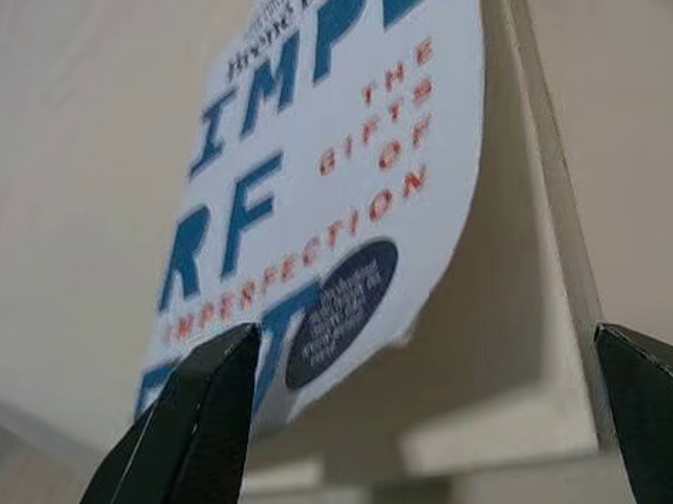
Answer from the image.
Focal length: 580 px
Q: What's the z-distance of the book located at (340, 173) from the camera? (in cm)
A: 14.3
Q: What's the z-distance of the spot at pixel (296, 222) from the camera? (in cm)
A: 15.1
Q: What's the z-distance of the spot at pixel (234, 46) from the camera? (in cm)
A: 25.5
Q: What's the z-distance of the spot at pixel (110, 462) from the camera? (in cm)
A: 7.5
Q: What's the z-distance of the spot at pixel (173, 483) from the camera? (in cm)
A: 7.1
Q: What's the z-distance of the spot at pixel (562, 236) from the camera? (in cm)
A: 11.4
